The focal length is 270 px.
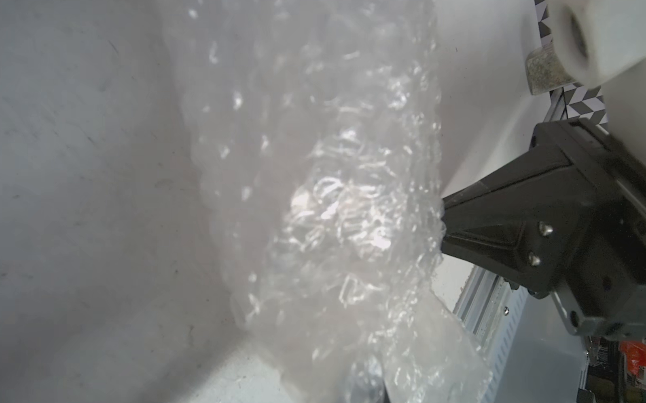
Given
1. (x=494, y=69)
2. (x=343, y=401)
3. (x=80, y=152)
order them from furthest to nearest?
1. (x=494, y=69)
2. (x=80, y=152)
3. (x=343, y=401)

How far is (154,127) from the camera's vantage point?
10.2 cm

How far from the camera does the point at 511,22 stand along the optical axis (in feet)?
1.201

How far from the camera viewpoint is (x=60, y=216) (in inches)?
3.45

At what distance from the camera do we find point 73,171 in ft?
0.294

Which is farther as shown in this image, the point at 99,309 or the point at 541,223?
the point at 541,223

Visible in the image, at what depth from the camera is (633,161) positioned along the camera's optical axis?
112 millimetres

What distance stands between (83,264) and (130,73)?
0.062 meters

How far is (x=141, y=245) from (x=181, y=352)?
43 millimetres

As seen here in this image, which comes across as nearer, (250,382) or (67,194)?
(67,194)

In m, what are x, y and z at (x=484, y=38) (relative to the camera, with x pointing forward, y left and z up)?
(0.307, -0.185, 0.174)

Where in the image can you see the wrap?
(316, 214)

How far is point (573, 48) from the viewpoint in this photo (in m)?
0.098

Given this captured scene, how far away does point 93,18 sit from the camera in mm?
93

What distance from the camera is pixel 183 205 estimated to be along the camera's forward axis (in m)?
0.107

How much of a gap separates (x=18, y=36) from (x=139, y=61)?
0.092ft

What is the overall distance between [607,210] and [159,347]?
7.27 inches

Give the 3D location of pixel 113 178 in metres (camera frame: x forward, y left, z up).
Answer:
(0.095, 0.071, 0.007)
